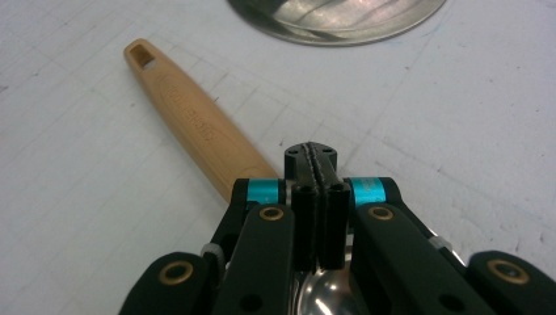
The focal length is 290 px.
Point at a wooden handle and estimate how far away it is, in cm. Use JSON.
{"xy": [220, 150], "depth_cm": 12.3}
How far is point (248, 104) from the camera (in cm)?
14.3
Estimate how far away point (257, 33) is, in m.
0.16
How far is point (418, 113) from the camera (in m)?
0.13
